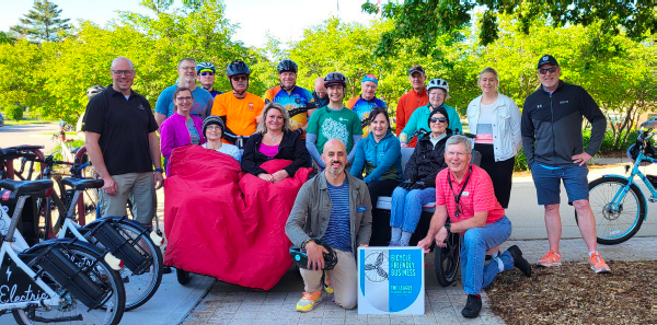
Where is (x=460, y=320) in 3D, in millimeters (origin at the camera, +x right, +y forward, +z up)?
(997, 4027, -1191)

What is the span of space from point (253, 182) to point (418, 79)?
2.85m

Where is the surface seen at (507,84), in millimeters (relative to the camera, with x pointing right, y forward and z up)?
(4711, 14031, 2046)

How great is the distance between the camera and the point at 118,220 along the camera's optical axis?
4363mm

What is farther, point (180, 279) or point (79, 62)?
point (79, 62)

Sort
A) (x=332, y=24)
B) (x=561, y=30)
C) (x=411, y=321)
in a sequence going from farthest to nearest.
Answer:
1. (x=332, y=24)
2. (x=561, y=30)
3. (x=411, y=321)

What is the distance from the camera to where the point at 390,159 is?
5.26 metres

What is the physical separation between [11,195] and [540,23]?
1197 centimetres

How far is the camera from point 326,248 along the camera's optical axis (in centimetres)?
418

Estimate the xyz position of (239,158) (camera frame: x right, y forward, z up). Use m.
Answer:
(-0.89, 5.31, 0.04)

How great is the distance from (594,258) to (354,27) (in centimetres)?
1119

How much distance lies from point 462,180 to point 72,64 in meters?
12.4

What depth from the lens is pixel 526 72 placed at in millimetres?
13172

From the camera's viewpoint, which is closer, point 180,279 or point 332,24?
point 180,279

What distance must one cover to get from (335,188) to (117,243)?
1.81 m

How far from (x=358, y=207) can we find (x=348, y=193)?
0.15 m

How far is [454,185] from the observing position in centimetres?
438

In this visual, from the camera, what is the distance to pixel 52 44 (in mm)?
22000

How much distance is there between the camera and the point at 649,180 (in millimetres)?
6137

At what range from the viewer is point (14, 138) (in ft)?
86.1

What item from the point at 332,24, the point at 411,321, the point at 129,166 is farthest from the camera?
the point at 332,24

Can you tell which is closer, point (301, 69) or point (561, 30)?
point (561, 30)

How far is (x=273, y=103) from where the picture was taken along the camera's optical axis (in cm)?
526
